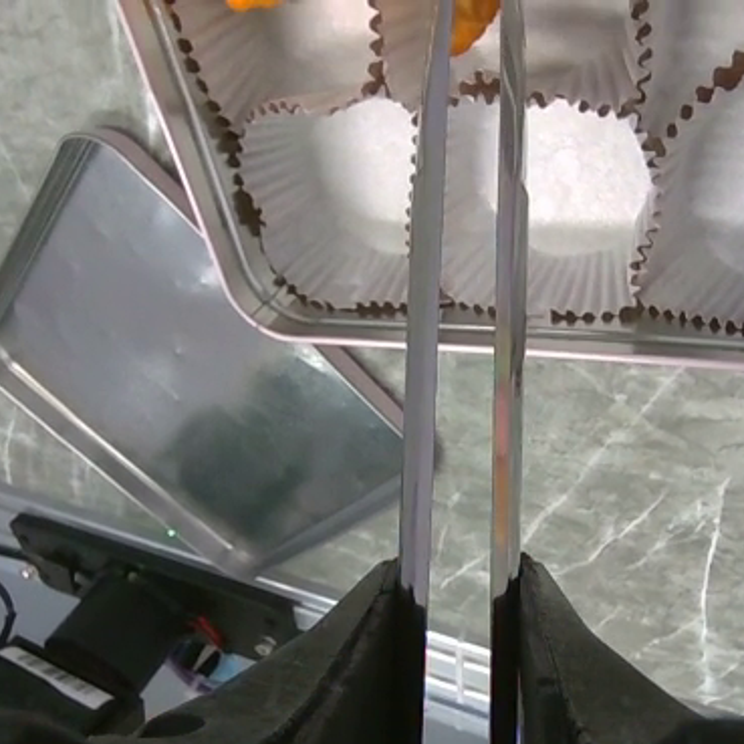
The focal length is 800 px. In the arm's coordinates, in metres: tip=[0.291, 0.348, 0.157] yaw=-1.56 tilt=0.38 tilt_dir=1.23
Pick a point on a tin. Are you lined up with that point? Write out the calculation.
Tin: pixel (553, 347)
Where the gripper would land: (599, 315)
Gap right in the image ≈ -0.009 m
Gap up in the image ≈ -0.005 m
Image right, in the arm's axes = (cos(yaw), sin(yaw)) = (cos(-1.56), sin(-1.56)) = (0.011, -1.000)
Image up, in the arm's axes = (-sin(yaw), cos(yaw)) = (1.000, 0.011)
Move = gap right * image right + gap up * image up = -0.009 * (0.011, -1.000) + (-0.005) * (1.000, 0.011) = (-0.005, 0.009) m
Target = tip + move = (0.291, 0.348) + (-0.005, 0.009) = (0.286, 0.357) m
Distance to move = sqrt((-0.005)^2 + 0.009^2) = 0.010 m
Lined up (within 0.02 m)? 0.010 < 0.02, so yes
